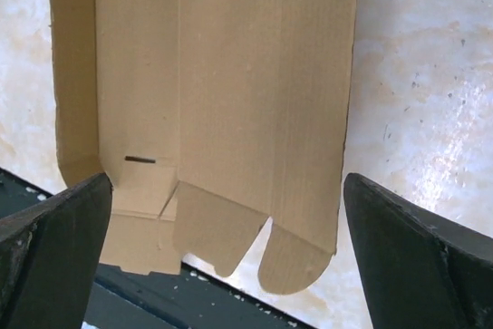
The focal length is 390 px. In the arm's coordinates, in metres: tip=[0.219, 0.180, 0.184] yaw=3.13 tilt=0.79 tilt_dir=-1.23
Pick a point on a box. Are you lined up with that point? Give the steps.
Box: pixel (204, 23)
Spot straight below the gripper: (277, 142)
Error right in the picture ≈ -0.056 m
Error up in the picture ≈ 0.072 m
Picture right, in the arm's axes = (cos(yaw), sin(yaw)) = (cos(3.13), sin(3.13)) = (-1.000, 0.012)
Picture up, in the arm's axes = (-sin(yaw), cos(yaw)) = (-0.012, -1.000)
Move = error right · picture right + error up · picture up = -0.056 · (-1.000, 0.012) + 0.072 · (-0.012, -1.000) = (0.055, -0.073) m
Target = tip + move = (0.219, 0.180) + (0.055, -0.073) = (0.274, 0.107) m
Length of the move = √(0.055² + (-0.073)²) = 0.091 m
Lined up (within 0.02 m)? 0.091 ≥ 0.02, so no
